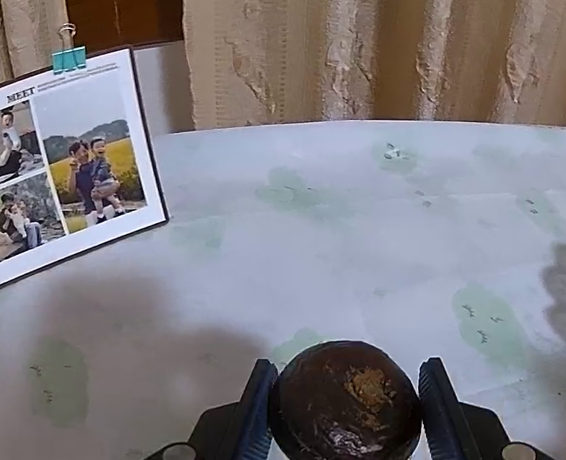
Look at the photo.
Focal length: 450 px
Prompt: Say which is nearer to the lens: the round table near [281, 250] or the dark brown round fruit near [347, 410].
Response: the dark brown round fruit

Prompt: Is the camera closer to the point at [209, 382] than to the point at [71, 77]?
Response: yes

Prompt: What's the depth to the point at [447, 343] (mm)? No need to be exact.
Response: 247 mm

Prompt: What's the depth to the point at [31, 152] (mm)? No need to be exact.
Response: 285 mm

